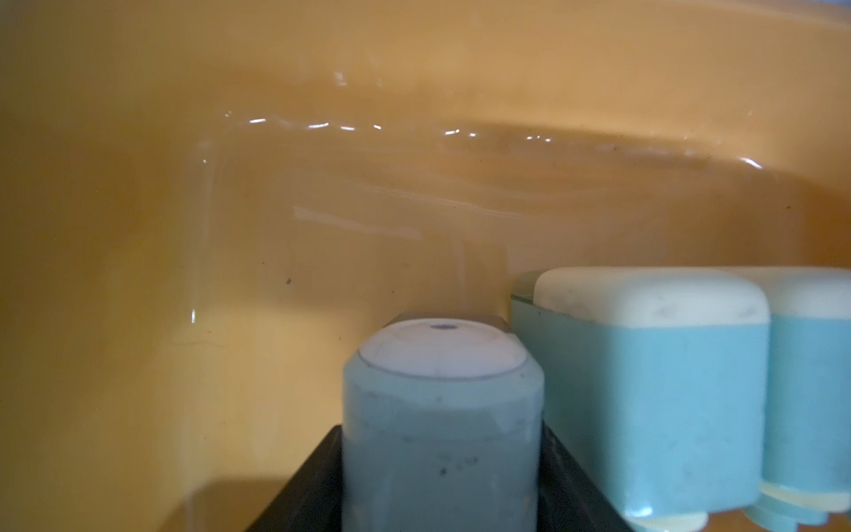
The TCP must translate sideways to align with the mint green pencil sharpener located at (440,415), by 0.1 cm to the right.
